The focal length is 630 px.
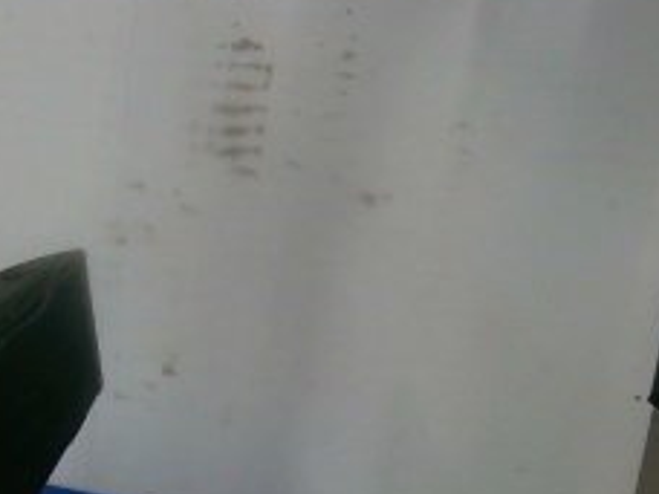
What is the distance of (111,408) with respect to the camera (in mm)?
350

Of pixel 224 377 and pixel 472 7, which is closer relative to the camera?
pixel 472 7

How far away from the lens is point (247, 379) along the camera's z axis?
1.125 ft

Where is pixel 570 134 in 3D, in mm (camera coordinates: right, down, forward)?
(122, -57, 323)

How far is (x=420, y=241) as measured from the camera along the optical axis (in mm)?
332

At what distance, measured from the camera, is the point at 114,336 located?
1.140ft

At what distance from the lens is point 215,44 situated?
33.4cm

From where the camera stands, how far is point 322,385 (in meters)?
0.340

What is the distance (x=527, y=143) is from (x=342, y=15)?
11.6 cm

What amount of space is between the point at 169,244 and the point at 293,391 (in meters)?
0.105

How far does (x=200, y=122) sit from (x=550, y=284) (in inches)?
8.00

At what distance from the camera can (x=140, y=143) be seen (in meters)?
0.340

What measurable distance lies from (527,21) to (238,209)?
177 millimetres

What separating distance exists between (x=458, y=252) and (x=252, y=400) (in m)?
0.137

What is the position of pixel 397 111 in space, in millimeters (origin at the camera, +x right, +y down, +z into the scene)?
(35, -70, 329)

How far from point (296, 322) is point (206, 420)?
76 millimetres

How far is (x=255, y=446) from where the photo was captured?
345 millimetres

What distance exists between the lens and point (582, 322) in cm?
32.8

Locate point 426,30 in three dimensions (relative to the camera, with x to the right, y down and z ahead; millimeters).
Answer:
(49, -111, 325)
